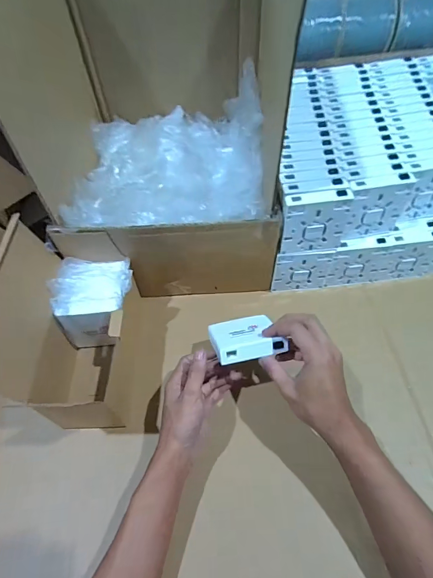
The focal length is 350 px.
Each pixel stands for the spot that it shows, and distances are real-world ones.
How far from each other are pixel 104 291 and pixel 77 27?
0.385 metres

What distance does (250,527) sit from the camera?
1.243 feet

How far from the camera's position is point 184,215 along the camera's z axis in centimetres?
48.6

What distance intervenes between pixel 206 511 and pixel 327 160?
485 millimetres

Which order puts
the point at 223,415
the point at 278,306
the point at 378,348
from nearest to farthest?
the point at 223,415
the point at 378,348
the point at 278,306

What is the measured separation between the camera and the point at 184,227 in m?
0.478

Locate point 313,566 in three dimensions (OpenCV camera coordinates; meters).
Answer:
(0.110, 0.317, 0.348)

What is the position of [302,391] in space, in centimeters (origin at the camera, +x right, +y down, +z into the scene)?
(9.4, 11.4, 36.5)

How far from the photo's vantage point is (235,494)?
0.399m

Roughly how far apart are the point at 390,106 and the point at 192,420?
55.4 centimetres

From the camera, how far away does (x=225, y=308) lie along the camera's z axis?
57.6 cm

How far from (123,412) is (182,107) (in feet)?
1.678

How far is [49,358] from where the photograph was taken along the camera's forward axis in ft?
1.478

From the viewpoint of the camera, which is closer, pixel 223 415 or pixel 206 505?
pixel 206 505

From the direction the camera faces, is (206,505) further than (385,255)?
No

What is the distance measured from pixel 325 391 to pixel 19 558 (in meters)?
0.400

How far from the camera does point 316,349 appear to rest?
14.28 inches

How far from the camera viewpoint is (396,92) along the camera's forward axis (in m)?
0.599

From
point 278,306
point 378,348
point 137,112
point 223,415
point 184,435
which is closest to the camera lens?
point 184,435

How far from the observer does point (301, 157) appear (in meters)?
0.512

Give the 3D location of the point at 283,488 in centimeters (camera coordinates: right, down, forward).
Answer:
(8.3, 25.1, 39.8)

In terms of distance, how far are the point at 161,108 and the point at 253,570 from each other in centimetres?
70.5

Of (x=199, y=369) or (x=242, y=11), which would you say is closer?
(x=199, y=369)
